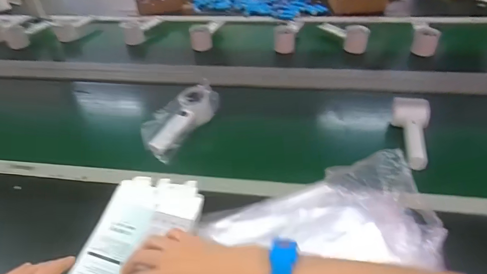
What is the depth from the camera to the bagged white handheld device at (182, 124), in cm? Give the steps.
Opposite edges: (211, 86), (149, 150)
Actual size across the view ≈ 18.1 cm
Apparent size = √((211 − 149)² + (150 − 86)²) = 89 px
Focal length ≈ 350 px
Depth = focal length × actual size ÷ apparent size = 350 × 18.1 ÷ 89 = 71.2 cm
